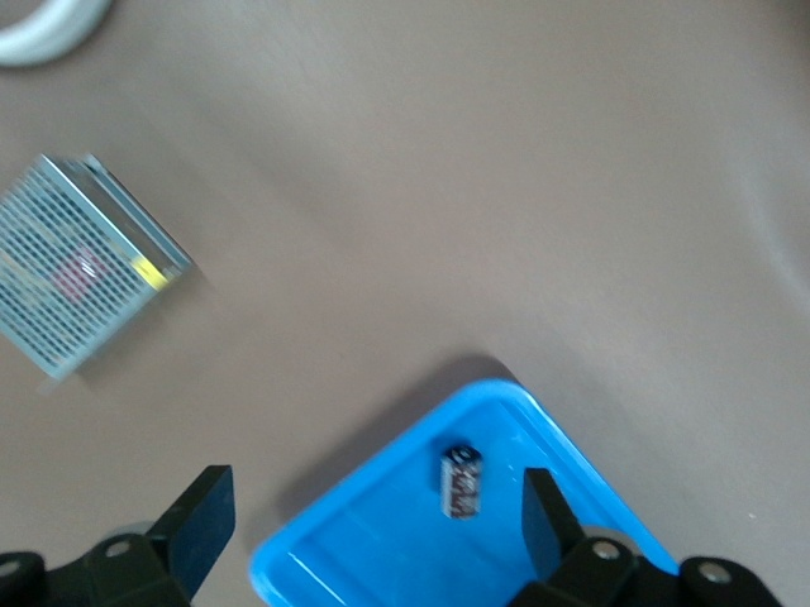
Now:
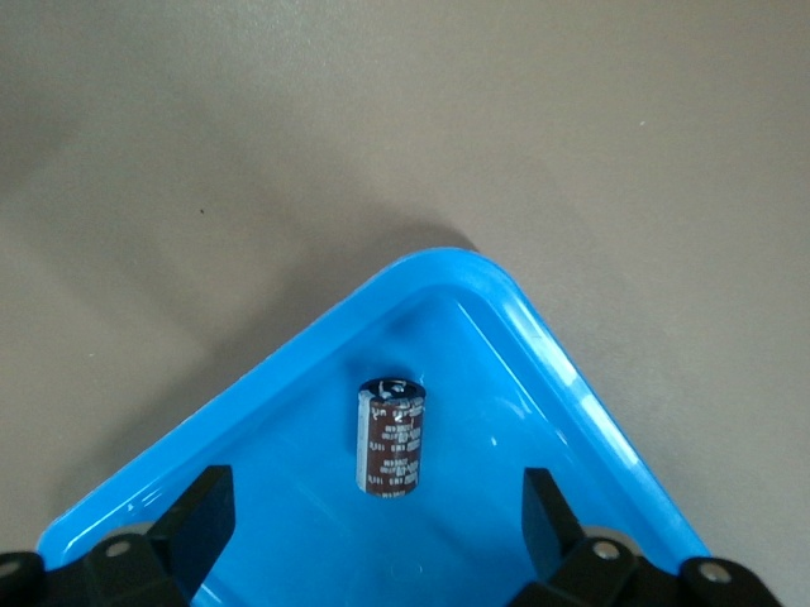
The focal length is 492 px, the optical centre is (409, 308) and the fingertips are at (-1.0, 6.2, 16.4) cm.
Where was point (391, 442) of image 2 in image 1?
[464, 488]
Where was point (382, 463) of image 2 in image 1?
[459, 499]
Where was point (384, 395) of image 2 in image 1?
[458, 460]
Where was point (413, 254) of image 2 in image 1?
[473, 383]
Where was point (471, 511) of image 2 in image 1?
[512, 526]
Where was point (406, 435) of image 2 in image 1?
[473, 484]
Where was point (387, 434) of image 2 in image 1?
[461, 483]
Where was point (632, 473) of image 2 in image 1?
[601, 491]
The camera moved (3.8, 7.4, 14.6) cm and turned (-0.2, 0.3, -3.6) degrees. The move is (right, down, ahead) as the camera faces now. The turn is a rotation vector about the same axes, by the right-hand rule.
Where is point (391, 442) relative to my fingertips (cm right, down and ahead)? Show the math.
Same point in image 1: (464, 488)
Lens distortion: small
Corrected for the turn = (464, 488) rotated by (0.2, -0.3, 3.6) degrees = (450, 489)
Parallax in x = 450 - 391 = 59 px
Pixels from centre = 450 - 409 = 41 px
Depth = (focal length * move right - pixels from centre * move ahead) / parallax = (492 * 3.8 - 41 * 14.6) / 59 = (1869.6 - 598.6) / 59 = 1271 / 59 = 21.5 cm
Right of the camera = (x - centre x) * depth / focal length = (391 - 409) * 21.5 / 492 = -0.8 cm
Down from the camera = (y - centre y) * depth / focal length = (442 - 308) * 21.5 / 492 = 5.9 cm
From the fingertips = (right, down, depth) - fingertips = (-0.8, 5.9, 21.5) - (-1.0, 6.2, 16.4) = (0.2, -0.3, 5.1) cm
Would the fingertips close on that exact spot? no
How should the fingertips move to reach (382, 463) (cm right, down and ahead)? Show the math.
Same point in image 1: (459, 499)
Lens distortion: small
Corrected for the turn = (459, 499) rotated by (0.2, -0.3, 3.6) degrees = (444, 500)
Parallax in x = 444 - 382 = 62 px
Pixels from centre = 444 - 409 = 35 px
Depth = (focal length * move right - pixels from centre * move ahead) / parallax = (492 * 3.8 - 35 * 14.6) / 62 = (1869.6 - 511) / 62 = 1358.6 / 62 = 21.9 cm
Right of the camera = (x - centre x) * depth / focal length = (382 - 409) * 21.9 / 492 = -1.2 cm
Down from the camera = (y - centre y) * depth / focal length = (463 - 308) * 21.9 / 492 = 6.9 cm
From the fingertips = (right, down, depth) - fingertips = (-1.2, 6.9, 21.9) - (-1.0, 6.2, 16.4) = (-0.2, 0.7, 5.5) cm
Would the fingertips close on that exact spot? no
